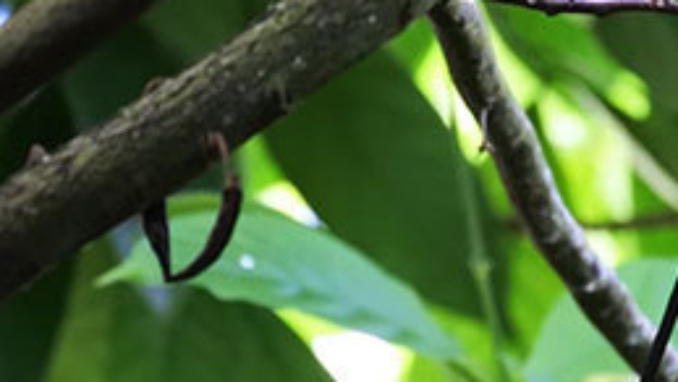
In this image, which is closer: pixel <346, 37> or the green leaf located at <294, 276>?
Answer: I'd say pixel <346, 37>.
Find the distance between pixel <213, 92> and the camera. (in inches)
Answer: About 25.5 in from the camera.
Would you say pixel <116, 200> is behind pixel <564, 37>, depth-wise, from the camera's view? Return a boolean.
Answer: False
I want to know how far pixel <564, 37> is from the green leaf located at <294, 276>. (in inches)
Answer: Looks like 14.1 in.
